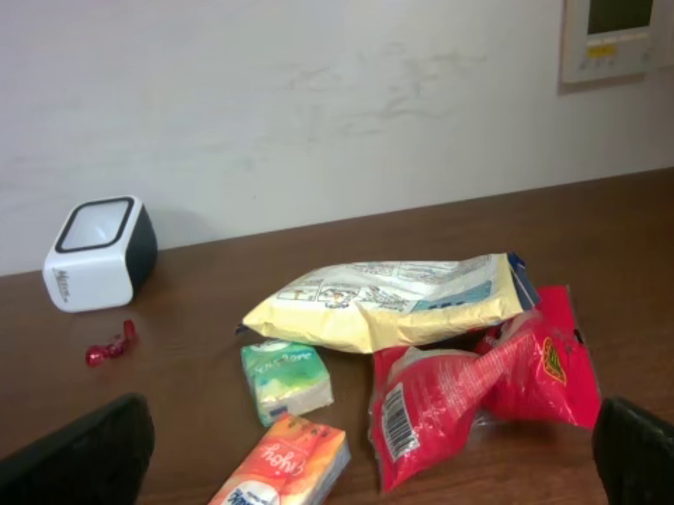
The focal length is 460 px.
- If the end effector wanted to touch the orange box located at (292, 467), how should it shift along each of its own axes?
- Left 4.5cm, down 14.9cm, forward 11.2cm.
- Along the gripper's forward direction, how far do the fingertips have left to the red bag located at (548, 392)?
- 12.6cm.
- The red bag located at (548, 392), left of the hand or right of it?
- Right.
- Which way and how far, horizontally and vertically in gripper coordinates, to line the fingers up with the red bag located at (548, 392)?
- Right 9.8cm, down 10.5cm.
